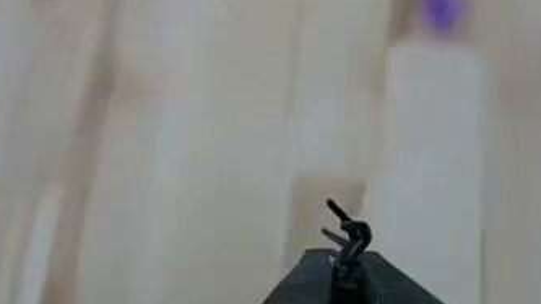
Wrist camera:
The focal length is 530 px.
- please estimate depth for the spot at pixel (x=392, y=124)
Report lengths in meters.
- It's about 0.236 meters away.
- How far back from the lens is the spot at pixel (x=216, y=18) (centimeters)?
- Close to 24.9 centimeters.
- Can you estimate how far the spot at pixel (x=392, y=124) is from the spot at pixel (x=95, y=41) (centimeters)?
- Close to 13.9 centimeters.
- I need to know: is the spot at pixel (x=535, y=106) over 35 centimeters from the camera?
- no
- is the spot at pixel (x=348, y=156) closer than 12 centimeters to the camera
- no
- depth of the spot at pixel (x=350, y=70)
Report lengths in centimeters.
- 24.4 centimeters from the camera.
